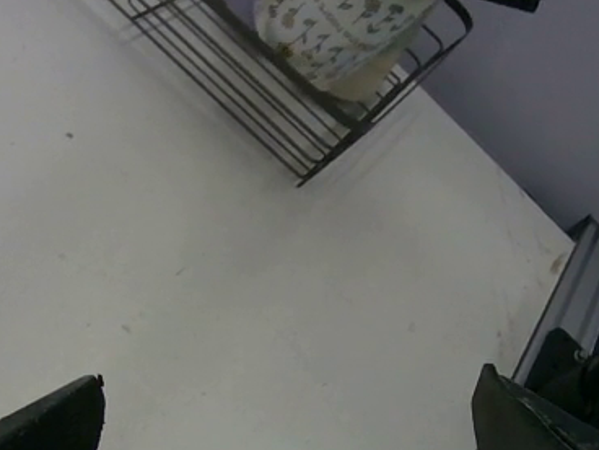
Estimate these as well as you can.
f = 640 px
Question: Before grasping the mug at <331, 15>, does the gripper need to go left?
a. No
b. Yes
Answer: a. No

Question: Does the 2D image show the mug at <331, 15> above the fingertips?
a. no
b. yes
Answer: b. yes

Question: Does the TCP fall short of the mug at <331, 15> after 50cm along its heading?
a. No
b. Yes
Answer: a. No

